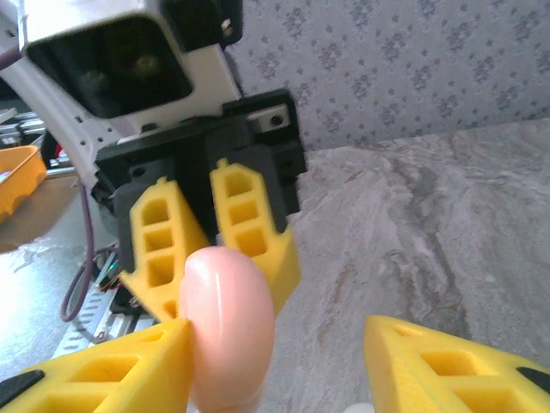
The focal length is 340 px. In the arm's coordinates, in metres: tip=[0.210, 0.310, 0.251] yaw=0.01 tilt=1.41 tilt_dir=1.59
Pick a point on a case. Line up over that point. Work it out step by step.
Case: at (225, 323)
Spot straight below the gripper: (279, 334)
Gap right in the picture ≈ -0.012 m
Gap up in the picture ≈ -0.004 m
Picture right, in the arm's axes = (cos(yaw), sin(yaw)) = (cos(0.01), sin(0.01)) = (1.000, 0.010)
Picture up, in the arm's axes = (-sin(yaw), cos(yaw)) = (-0.010, 1.000)
Move = gap right × picture right + gap up × picture up = -0.012 × (1.000, 0.010) + (-0.004) × (-0.010, 1.000) = (-0.012, -0.004) m
Goal = tip + move = (0.210, 0.310) + (-0.012, -0.004) = (0.198, 0.306) m
Distance to move = √((-0.012)² + (-0.004)²) = 0.013 m
Lined up before moving (within 0.02 m)? 0.013 < 0.02, so yes
